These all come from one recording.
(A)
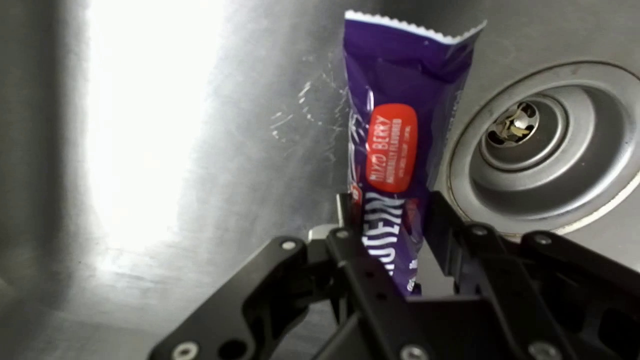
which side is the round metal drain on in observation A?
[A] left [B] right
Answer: [B]
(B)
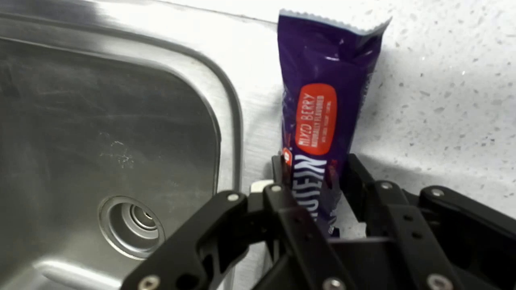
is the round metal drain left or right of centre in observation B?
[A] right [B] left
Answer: [B]
